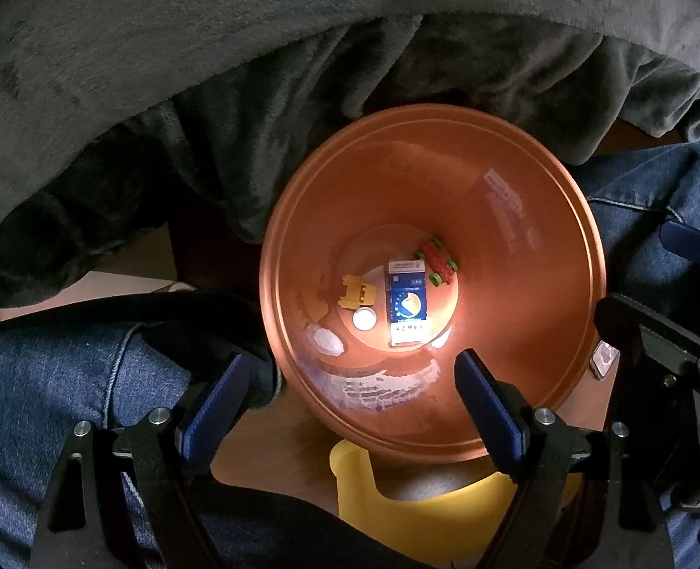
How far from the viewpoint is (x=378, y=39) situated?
0.093 meters

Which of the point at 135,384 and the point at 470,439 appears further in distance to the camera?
the point at 470,439

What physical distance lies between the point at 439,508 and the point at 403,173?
0.299 m

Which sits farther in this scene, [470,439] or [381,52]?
[470,439]

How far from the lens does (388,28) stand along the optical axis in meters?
0.086

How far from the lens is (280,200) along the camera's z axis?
0.526ft

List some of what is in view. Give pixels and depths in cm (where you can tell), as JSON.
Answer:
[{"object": "blue-and-white carton", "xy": [406, 302]}, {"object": "round orange plastic bin", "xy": [537, 234], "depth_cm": 20.6}, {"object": "white cap", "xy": [364, 321]}]

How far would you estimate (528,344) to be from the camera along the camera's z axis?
0.214 meters

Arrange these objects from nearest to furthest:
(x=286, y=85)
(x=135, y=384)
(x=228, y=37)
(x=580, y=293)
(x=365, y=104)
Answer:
(x=228, y=37)
(x=286, y=85)
(x=135, y=384)
(x=365, y=104)
(x=580, y=293)

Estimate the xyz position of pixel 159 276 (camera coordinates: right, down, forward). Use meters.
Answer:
(-0.255, -0.009, 0.346)

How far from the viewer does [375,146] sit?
17.6cm

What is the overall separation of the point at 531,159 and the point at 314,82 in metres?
0.157

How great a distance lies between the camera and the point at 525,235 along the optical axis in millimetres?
215

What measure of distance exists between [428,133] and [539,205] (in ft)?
0.339

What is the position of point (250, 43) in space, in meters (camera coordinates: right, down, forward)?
(-0.032, -0.077, 0.070)

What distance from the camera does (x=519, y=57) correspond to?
105mm

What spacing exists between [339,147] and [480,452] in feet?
0.689

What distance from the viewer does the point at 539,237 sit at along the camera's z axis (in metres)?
0.206
